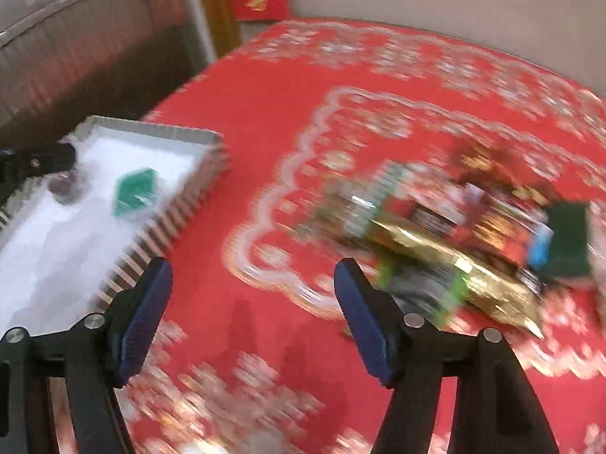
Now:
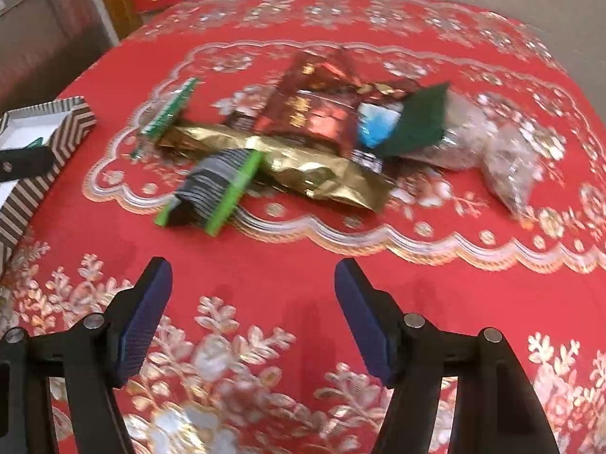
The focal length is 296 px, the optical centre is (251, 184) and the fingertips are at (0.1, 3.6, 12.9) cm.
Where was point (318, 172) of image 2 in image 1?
[505, 298]
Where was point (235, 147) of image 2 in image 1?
[443, 263]
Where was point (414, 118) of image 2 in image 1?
[565, 239]
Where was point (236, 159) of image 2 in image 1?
[444, 277]
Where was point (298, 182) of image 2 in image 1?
[488, 305]
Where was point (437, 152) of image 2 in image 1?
[578, 277]
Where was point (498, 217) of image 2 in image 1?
[595, 334]
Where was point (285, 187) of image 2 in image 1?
[472, 304]
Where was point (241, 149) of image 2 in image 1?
[448, 266]
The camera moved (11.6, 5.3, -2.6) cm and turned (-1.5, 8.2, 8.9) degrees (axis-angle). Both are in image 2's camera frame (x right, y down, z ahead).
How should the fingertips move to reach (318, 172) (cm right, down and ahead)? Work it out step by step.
Match in image 1: (505, 298)
Lens distortion: too large to triangulate
Estimated depth ≈ 17.5 cm
Right of the camera = (x - centre x) * depth / focal length = (318 - 251) * 17.5 / 296 = 4.0 cm
Down from the camera = (y - centre y) * depth / focal length = (172 - 184) * 17.5 / 296 = -0.7 cm
Offset = (right, down, depth) - fingertips = (4.0, -0.7, 17.5) - (0.1, 3.6, 12.9) = (3.9, -4.3, 4.6) cm
If I closed now, would that point be between the fingertips? no
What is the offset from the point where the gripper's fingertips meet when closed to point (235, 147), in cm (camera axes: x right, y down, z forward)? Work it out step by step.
Match in image 1: (443, 263)
Lens distortion: too large to triangulate
Estimated depth ≈ 20.1 cm
Right of the camera = (x - centre x) * depth / focal length = (235 - 251) * 20.1 / 296 = -1.1 cm
Down from the camera = (y - centre y) * depth / focal length = (147 - 184) * 20.1 / 296 = -2.5 cm
Offset = (right, down, depth) - fingertips = (-1.1, -2.5, 20.1) - (0.1, 3.6, 12.9) = (-1.2, -6.1, 7.2) cm
If I closed now, would that point be between the fingertips? no
